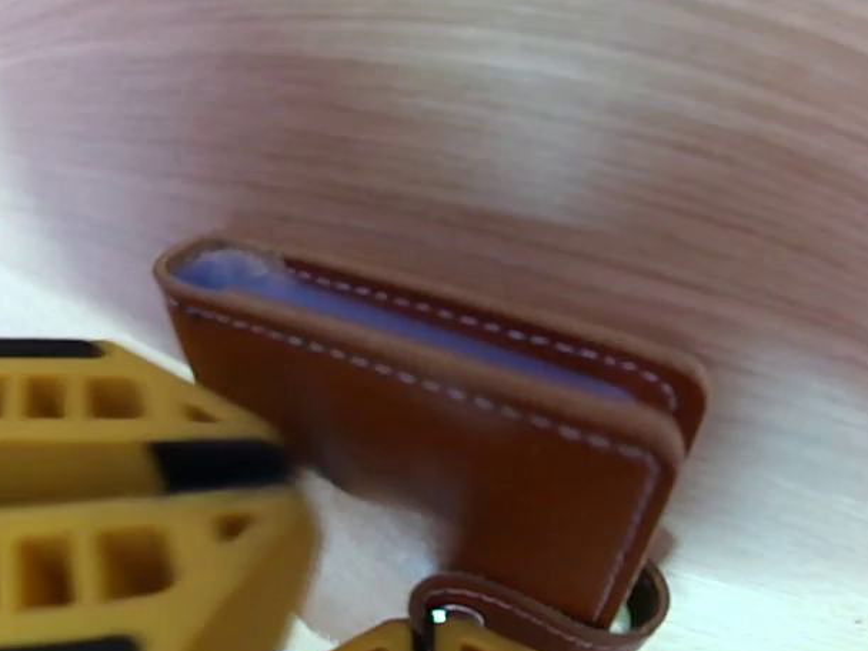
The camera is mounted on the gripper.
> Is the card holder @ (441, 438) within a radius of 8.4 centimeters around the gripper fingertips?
yep
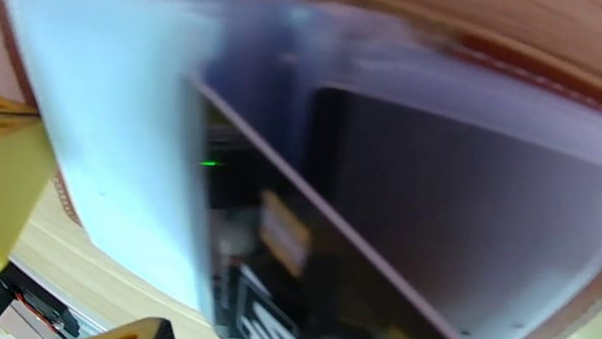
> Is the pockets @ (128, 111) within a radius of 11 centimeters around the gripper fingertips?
yep
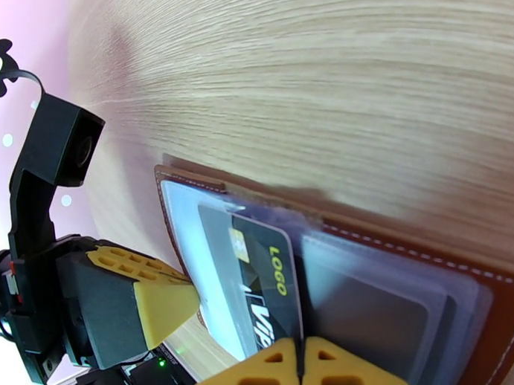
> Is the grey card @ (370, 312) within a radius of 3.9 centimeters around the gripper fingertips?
yep
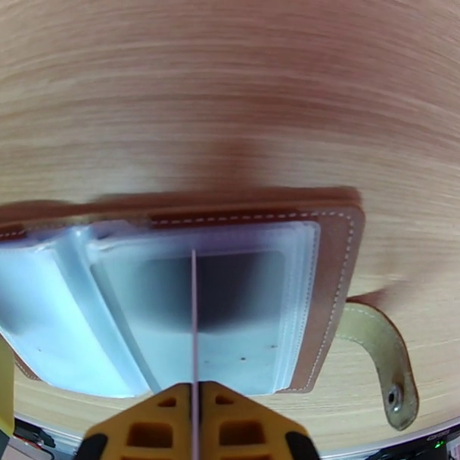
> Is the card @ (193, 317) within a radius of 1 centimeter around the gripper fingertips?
nope
